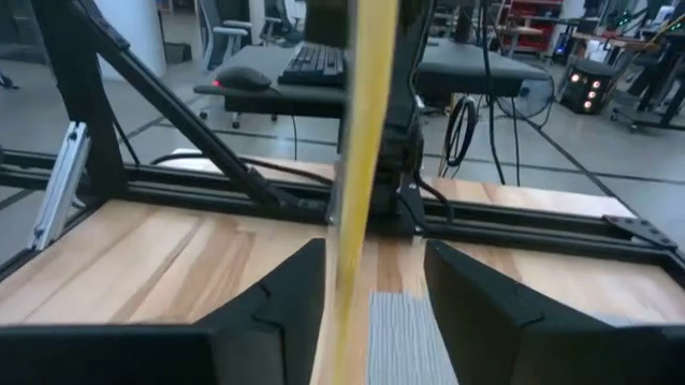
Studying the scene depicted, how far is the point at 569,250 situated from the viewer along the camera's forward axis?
1.447 ft

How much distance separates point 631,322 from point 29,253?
633 millimetres

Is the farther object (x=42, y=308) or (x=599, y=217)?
(x=599, y=217)

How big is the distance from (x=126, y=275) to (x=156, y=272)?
0.093ft

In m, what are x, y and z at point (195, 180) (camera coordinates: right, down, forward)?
(-0.208, -0.017, 0.492)

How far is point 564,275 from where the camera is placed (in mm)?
407

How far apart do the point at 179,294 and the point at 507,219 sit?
0.422 m

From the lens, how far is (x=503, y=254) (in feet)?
1.422

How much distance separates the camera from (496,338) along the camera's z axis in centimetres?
6.6

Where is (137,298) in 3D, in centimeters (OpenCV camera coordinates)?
(-19.5, 10.1, 32.9)

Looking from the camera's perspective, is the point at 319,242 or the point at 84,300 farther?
the point at 84,300

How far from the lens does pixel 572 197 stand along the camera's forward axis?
0.565 m

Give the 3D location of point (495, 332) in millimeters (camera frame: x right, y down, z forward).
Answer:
(29, 27, 66)

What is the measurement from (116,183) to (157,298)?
204 millimetres

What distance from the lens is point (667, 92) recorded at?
3623 millimetres

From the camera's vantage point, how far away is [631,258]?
43.5 cm

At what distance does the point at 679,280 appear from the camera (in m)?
0.410

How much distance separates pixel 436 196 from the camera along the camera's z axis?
19.02 inches

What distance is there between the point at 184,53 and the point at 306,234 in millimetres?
3880

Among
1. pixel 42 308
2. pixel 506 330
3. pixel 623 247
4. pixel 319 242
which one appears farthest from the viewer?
pixel 623 247

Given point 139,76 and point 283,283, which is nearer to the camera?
point 283,283

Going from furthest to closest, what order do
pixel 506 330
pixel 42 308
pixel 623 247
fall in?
pixel 623 247 > pixel 42 308 > pixel 506 330

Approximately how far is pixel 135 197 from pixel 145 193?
0.053 ft
